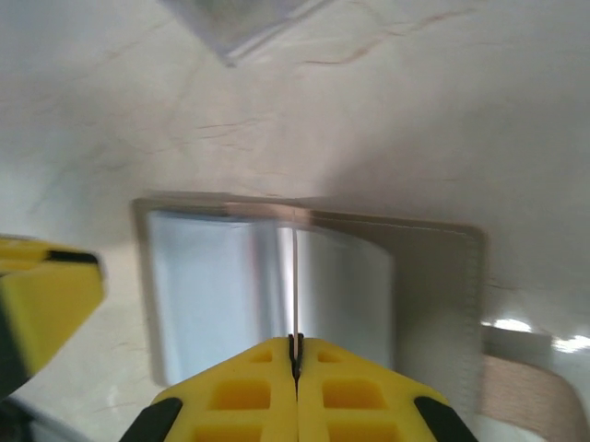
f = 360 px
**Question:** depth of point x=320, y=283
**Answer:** Its depth is about 14.4 cm.

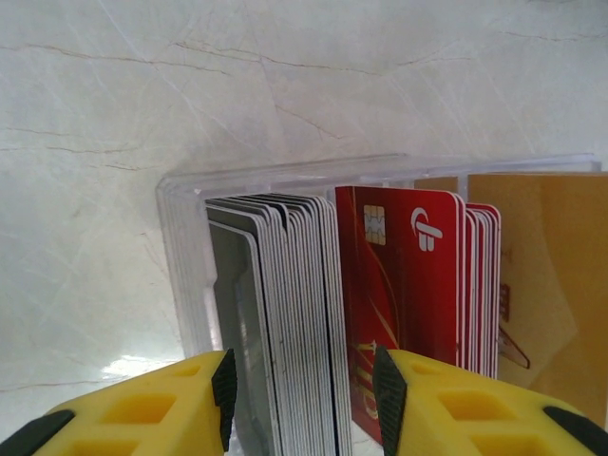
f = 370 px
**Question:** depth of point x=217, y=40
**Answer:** Its depth is about 12.9 cm.

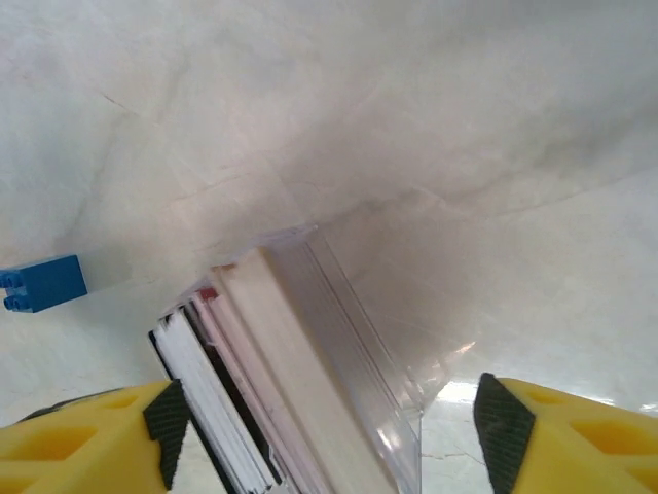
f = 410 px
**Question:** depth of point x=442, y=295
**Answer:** Its depth is about 17.1 cm.

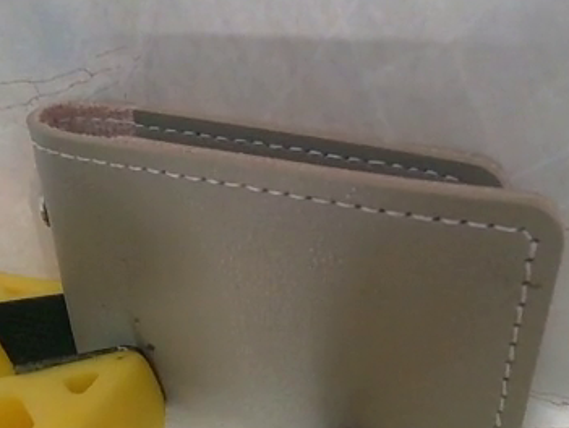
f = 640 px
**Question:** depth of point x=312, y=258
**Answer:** Its depth is about 8.2 cm.

